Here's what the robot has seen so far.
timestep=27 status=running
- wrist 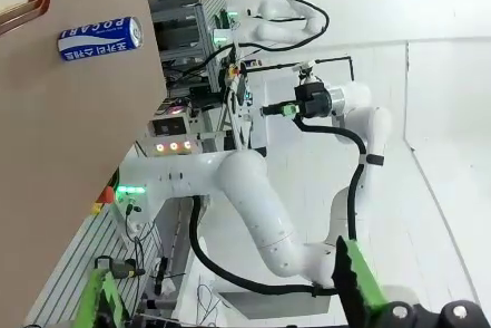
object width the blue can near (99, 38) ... 2.0 in
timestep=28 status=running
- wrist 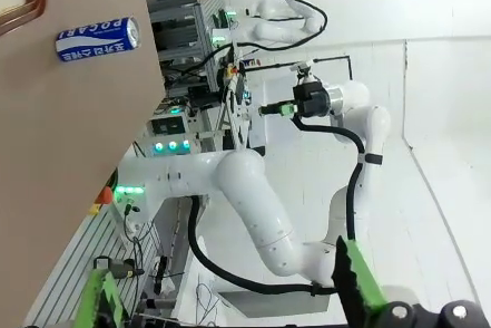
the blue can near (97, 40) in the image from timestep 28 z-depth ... 23.2 in
